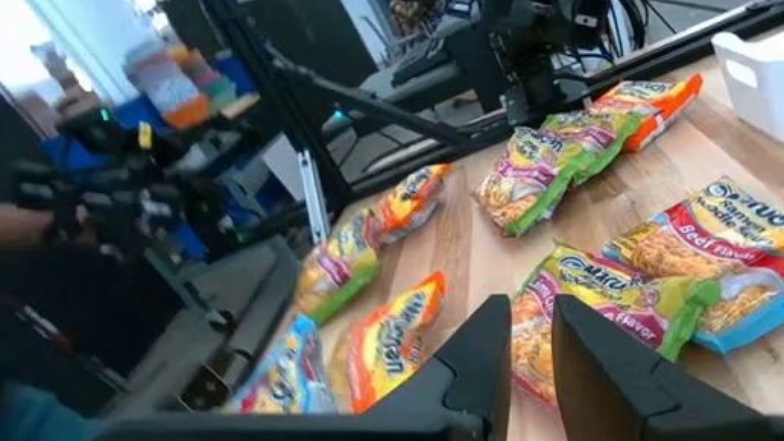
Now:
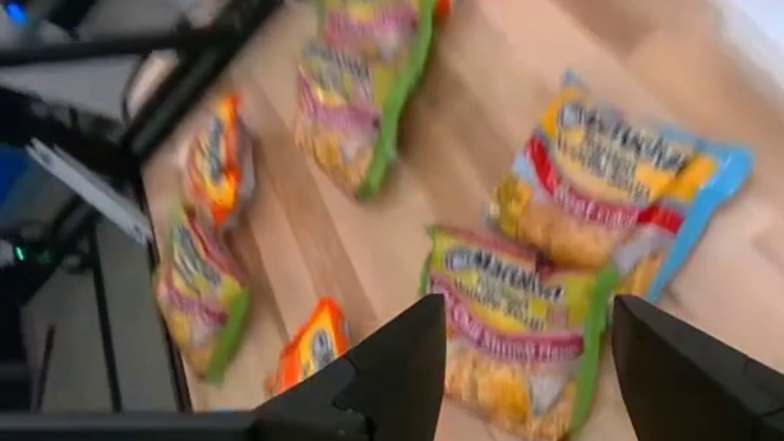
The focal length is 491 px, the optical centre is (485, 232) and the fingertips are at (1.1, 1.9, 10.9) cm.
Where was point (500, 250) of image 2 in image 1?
[611, 267]
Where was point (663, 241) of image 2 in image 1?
[776, 281]
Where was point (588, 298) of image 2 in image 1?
[683, 299]
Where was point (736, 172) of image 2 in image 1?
out of view
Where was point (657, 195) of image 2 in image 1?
[779, 246]
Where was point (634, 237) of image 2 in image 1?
[746, 272]
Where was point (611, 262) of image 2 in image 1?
[716, 280]
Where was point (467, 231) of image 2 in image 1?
[586, 252]
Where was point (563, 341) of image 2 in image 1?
[643, 319]
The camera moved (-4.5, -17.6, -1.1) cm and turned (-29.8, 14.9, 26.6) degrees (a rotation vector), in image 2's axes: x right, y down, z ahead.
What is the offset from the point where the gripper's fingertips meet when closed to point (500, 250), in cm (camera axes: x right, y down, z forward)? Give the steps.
Same point in image 1: (611, 267)
Lens distortion: small
Without the rotation = (611, 267) rotated by (29.8, -14.9, -26.6) degrees = (428, -31)
Parallax in y = -31 - 250 = -281 px
Pixels from centre = -31 - 232 = -263 px
Depth = (focal length × move down - pixels from centre × move ahead) / parallax = (491 × (-17.6) - (-263) × (-1.1)) / (-281) = (-8641.6 - 289.3) / (-281) = -8930.9 / (-281) = 31.8 cm
Right of the camera = (x - centre x) × depth / focal length = (500 - 485) × 31.8 / 491 = 1.0 cm
Down from the camera = (y - centre y) × depth / focal length = (250 - 232) × 31.8 / 491 = 1.2 cm
Offset = (right, down, depth) - fingertips = (1.0, 1.2, 31.8) - (1.1, 1.9, 10.9) = (-0.1, -0.7, 20.9) cm
Between the fingers? no
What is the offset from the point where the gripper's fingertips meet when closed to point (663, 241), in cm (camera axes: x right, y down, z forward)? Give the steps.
Same point in image 1: (776, 281)
Lens distortion: small
Without the rotation = (776, 281) rotated by (29.8, -14.9, -26.6) degrees = (585, -88)
Parallax in y = -88 - 241 = -329 px
Pixels from centre = -88 - 232 = -320 px
Depth = (focal length × move down - pixels from centre × move ahead) / parallax = (491 × (-17.6) - (-320) × (-1.1)) / (-329) = (-8641.6 - 352) / (-329) = -8993.6 / (-329) = 27.3 cm
Right of the camera = (x - centre x) × depth / focal length = (663 - 485) × 27.3 / 491 = 9.9 cm
Down from the camera = (y - centre y) × depth / focal length = (241 - 232) × 27.3 / 491 = 0.5 cm
Offset = (right, down, depth) - fingertips = (9.9, 0.5, 27.3) - (1.1, 1.9, 10.9) = (8.8, -1.4, 16.4) cm
Between the fingers? no
